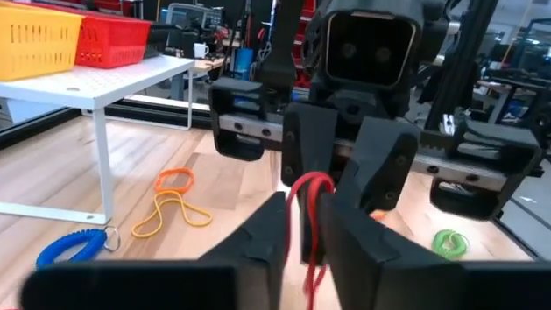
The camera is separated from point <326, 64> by 16.8 cm.
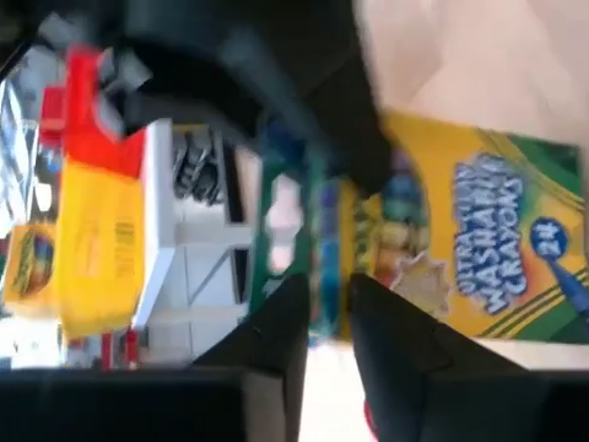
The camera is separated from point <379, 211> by 11.3 cm.
